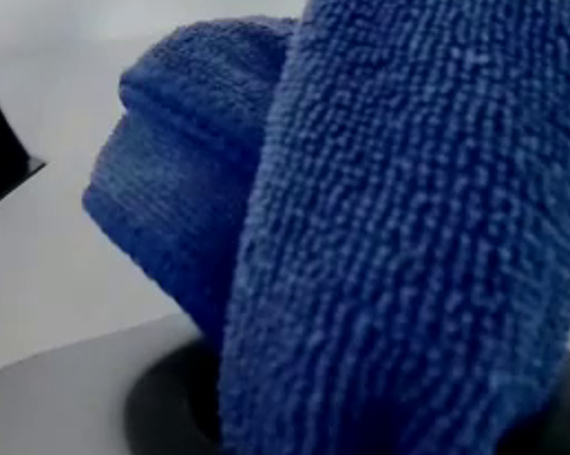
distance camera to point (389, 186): 0.047 meters.
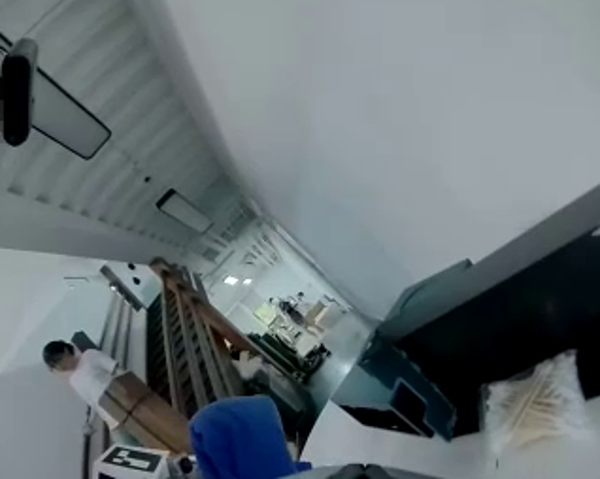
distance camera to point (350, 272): 2.208 meters.
